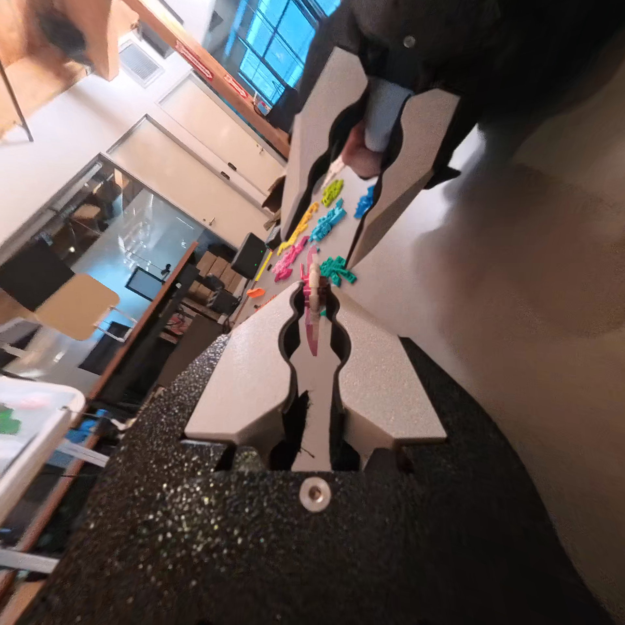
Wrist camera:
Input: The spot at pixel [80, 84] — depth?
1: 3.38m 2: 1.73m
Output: 1
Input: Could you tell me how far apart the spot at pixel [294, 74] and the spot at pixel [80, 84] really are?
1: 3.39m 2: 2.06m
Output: 1
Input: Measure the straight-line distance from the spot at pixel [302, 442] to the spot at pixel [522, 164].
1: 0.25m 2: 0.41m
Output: 1
